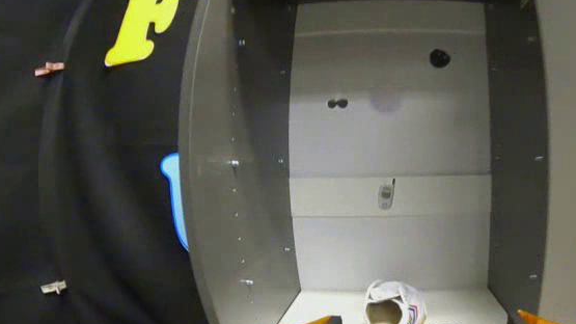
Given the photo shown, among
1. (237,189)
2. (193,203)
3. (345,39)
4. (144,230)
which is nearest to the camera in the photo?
(193,203)

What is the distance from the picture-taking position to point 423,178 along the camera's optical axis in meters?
0.527

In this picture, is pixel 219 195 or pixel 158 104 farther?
pixel 158 104

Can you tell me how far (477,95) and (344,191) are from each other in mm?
299

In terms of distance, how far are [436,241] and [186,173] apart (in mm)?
422

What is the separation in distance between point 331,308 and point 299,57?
492 mm

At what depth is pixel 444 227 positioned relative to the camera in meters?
0.514

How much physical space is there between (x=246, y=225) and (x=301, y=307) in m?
0.199

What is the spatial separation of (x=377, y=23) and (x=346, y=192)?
35.0 centimetres

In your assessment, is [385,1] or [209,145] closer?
[209,145]

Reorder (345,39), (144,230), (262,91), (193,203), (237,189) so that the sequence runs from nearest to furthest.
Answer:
(193,203)
(237,189)
(262,91)
(345,39)
(144,230)

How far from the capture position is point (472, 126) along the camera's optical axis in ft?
1.645

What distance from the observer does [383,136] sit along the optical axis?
553 millimetres

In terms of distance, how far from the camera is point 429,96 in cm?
52.7

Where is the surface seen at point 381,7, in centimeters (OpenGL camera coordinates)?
(14.4, 32.5, -55.1)

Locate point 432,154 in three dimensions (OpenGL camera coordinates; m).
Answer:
(0.236, 0.016, -0.525)

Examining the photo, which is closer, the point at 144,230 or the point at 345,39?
the point at 345,39

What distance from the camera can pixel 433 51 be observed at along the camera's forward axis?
524mm

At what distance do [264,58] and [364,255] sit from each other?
1.321ft

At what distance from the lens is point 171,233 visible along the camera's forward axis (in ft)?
2.576

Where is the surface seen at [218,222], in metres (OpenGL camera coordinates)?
(-0.080, -0.072, -0.366)

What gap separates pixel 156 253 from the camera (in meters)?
0.791

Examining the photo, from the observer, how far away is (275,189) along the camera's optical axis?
0.534 m
